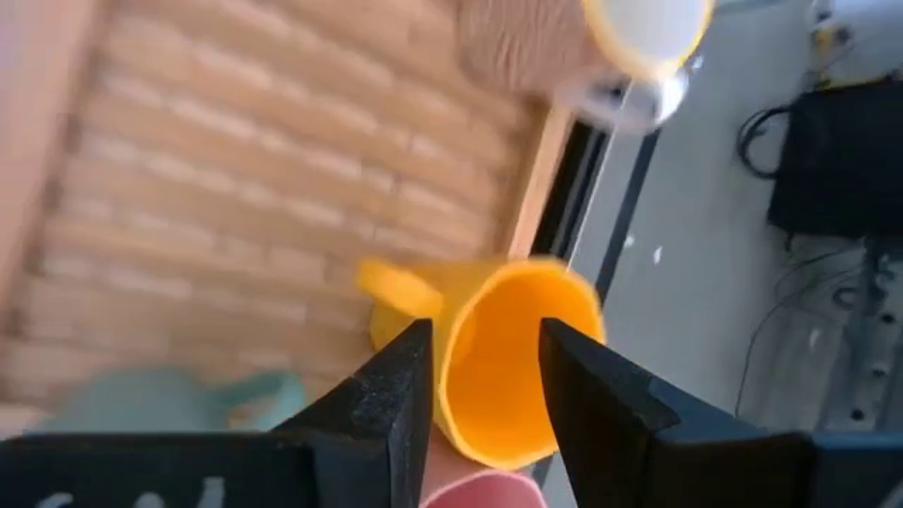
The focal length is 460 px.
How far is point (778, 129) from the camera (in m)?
1.731
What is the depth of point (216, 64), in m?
0.200
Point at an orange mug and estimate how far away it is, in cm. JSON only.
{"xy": [515, 373], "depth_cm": 24.2}
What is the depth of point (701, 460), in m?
0.050
